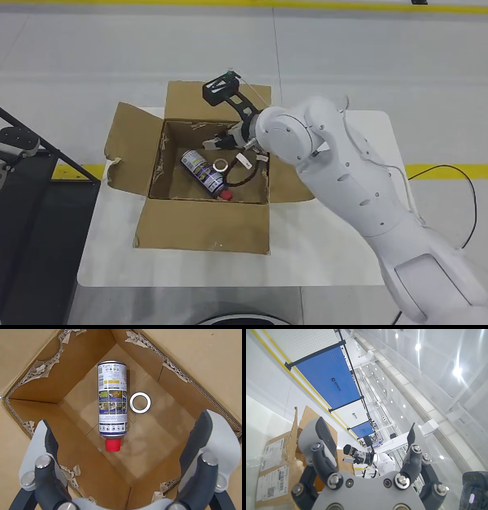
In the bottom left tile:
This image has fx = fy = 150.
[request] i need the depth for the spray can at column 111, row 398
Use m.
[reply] I'd say 0.317 metres.
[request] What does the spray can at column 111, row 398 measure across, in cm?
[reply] Approximately 6.3 centimetres.
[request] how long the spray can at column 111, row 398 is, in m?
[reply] Around 0.199 metres, longest side.
